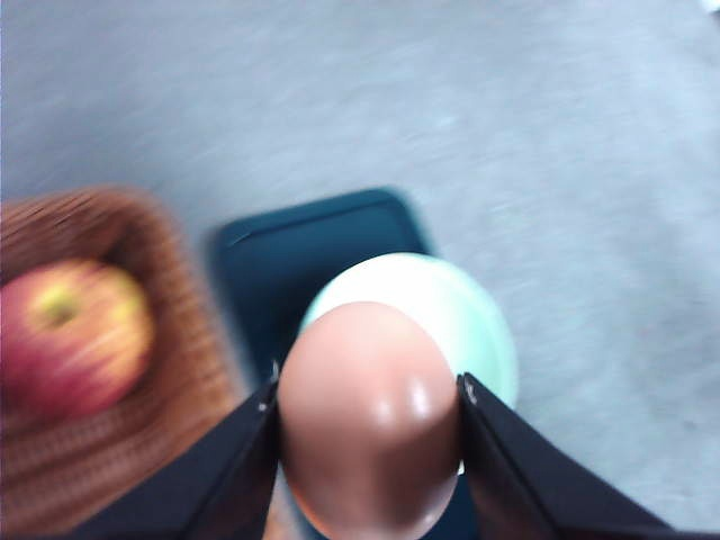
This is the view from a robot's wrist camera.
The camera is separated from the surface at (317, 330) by 11 cm.
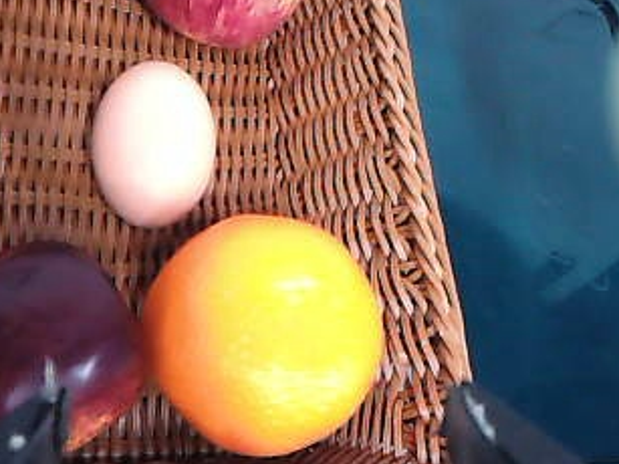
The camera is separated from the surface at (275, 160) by 37 cm.
